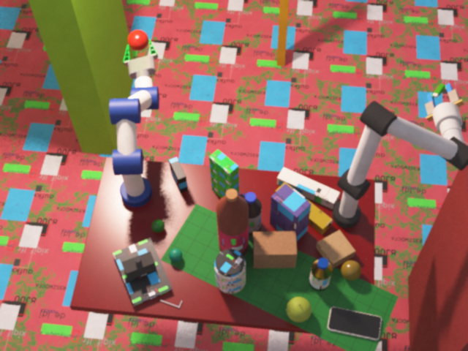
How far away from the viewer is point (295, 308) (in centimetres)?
194.9

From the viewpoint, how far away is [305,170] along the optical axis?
311.5 centimetres

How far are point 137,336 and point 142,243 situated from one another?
0.760 metres

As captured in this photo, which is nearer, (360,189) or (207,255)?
(360,189)

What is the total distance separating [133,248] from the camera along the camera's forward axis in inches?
82.60

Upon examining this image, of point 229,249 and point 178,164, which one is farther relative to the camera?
point 178,164

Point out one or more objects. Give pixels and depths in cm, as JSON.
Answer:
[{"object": "bottle", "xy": [232, 222], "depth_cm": 189.8}, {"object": "jar", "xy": [230, 271], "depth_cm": 193.7}]

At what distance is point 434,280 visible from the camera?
2.358 metres

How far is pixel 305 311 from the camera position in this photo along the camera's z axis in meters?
1.948

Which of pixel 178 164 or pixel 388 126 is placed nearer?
pixel 388 126

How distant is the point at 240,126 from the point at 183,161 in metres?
0.320

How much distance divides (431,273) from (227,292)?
2.603 ft

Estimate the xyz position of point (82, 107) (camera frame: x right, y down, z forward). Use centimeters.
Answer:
(-61.4, -27.7, 288.6)

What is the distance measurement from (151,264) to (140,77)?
0.635 m

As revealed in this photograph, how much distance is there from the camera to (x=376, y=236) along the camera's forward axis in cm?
294.1

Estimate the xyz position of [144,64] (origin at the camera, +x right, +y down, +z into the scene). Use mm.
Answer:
(-293, -362, 2331)

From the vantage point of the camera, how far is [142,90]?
223.6cm

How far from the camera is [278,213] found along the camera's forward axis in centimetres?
205.7
